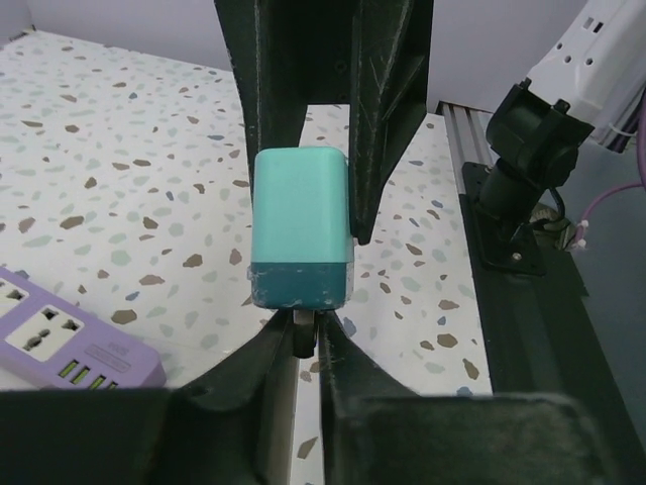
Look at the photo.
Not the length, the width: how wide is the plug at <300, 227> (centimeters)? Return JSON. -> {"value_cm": 2.7}
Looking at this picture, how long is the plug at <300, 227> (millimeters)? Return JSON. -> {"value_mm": 44}
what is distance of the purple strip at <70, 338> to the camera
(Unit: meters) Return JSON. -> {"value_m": 0.263}
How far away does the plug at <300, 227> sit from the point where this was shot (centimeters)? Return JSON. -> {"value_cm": 10.6}
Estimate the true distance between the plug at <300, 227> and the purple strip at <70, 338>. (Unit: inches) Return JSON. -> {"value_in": 9.4}
